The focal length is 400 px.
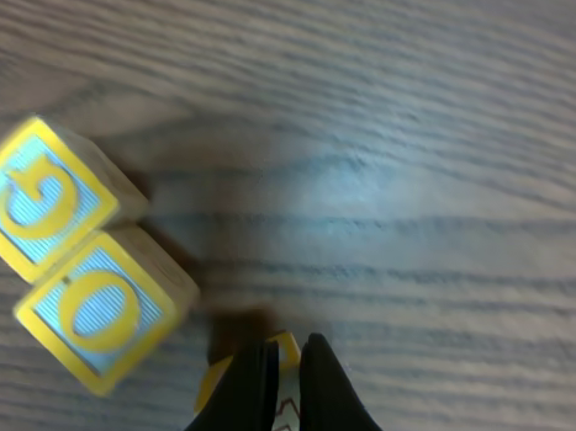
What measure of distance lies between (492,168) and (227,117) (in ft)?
0.28

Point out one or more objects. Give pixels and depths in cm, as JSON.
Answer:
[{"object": "yellow-edged scrap", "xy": [288, 346], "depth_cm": 11.9}]

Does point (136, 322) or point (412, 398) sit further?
point (412, 398)

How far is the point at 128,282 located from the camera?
9.4 centimetres

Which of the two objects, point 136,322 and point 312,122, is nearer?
point 136,322

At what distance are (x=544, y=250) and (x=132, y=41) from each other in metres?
0.15

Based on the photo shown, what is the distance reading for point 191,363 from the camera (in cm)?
12.5

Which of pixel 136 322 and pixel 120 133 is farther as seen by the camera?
pixel 120 133

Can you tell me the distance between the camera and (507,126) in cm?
13.2

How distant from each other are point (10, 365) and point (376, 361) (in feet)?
0.38

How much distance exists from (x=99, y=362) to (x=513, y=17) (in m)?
0.16

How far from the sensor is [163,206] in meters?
0.12

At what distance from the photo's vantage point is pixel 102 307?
94mm

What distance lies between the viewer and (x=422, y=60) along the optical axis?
0.13m

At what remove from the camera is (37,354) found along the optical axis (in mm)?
121

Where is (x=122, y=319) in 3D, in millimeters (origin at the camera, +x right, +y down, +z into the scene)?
(-39, 25, 94)

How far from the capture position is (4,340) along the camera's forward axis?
0.396ft

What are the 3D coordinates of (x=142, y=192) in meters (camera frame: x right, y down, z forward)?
(-0.045, -0.007, 0.124)
